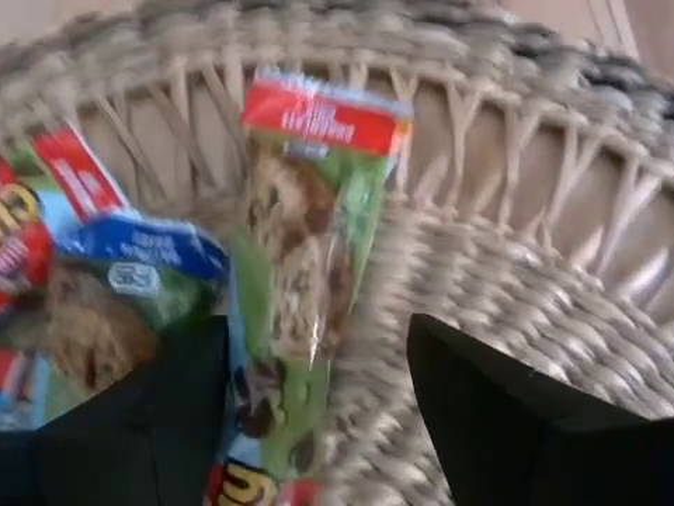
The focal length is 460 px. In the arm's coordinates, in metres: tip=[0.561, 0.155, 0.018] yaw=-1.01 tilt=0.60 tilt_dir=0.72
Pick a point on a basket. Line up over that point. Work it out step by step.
Basket: at (551, 218)
Going straight down, the gripper lands at: (317, 331)
Error right in the picture ≈ 0.063 m
Error up in the picture ≈ 0.030 m
Picture right, in the arm's axes = (cos(yaw), sin(yaw)) = (cos(-1.01), sin(-1.01)) = (0.532, -0.847)
Picture up, in the arm's axes = (-sin(yaw), cos(yaw)) = (0.847, 0.532)
Move = error right × picture right + error up × picture up = 0.063 × (0.532, -0.847) + 0.030 × (0.847, 0.532) = (0.059, -0.037) m
Goal = tip + move = (0.561, 0.155) + (0.059, -0.037) = (0.620, 0.118) m
Distance to move = √(0.059² + (-0.037)²) = 0.070 m
Lined up already (within 0.02 m)? 0.070 ≥ 0.02, so no
